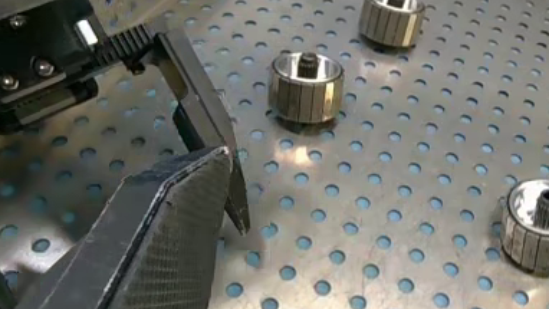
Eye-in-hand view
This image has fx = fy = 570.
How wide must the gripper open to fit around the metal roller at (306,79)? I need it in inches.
1.3 in

